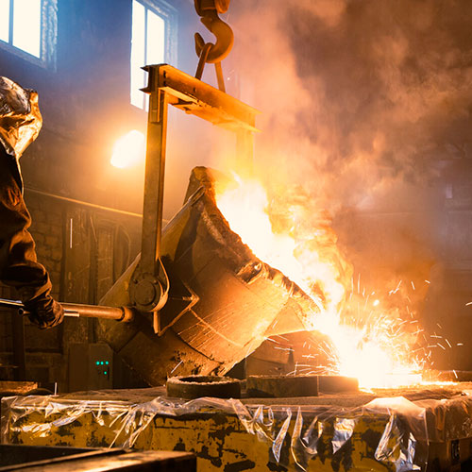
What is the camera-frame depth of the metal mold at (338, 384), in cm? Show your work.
Edges: (318, 385), (358, 383)
Actual size across the view ~ 22.9 cm
Size in pixels = sqrt((358 - 318)**2 + (385 - 383)**2) = 40 px
Focal length ~ 640 px
Distance from the camera = focal length * actual size / size in pixels = 640 * 22.9 / 40 = 366.4 cm
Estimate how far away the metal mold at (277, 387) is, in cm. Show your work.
Edges: (246, 387), (318, 386)
Actual size across the view ~ 35.5 cm
Size in pixels = sqrt((318 - 246)**2 + (387 - 386)**2) = 72 px
Distance from the camera = focal length * actual size / size in pixels = 640 * 35.5 / 72 = 315.6 cm
